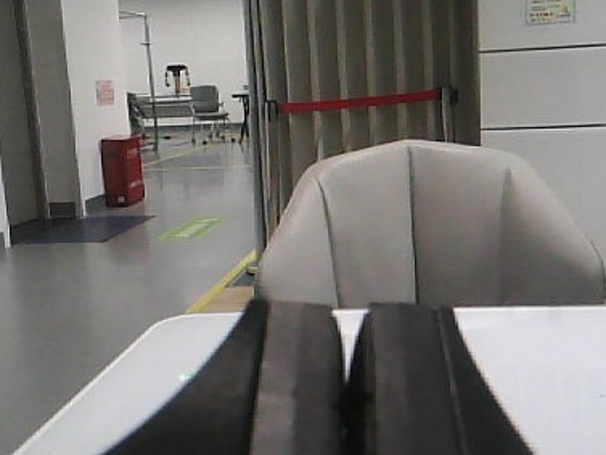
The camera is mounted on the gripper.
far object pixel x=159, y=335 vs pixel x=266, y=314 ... pixel x=159, y=335
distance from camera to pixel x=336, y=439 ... 8.6 cm
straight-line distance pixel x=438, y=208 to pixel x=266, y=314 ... 110.4 cm
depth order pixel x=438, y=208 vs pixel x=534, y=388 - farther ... pixel x=438, y=208
